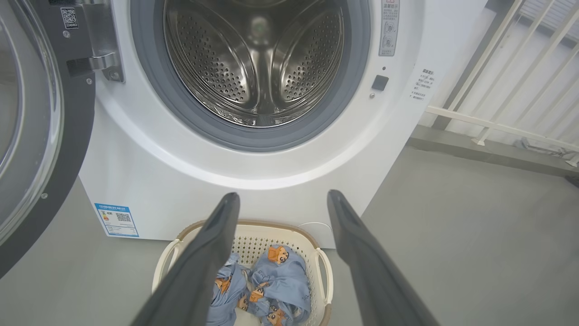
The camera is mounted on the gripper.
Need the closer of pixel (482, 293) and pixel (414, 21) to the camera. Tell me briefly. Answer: It looks like pixel (414, 21) is nearer.
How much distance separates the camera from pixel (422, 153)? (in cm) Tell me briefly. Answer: That's 122.0 cm.
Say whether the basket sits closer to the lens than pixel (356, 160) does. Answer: no
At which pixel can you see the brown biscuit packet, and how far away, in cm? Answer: I can't spot any brown biscuit packet.
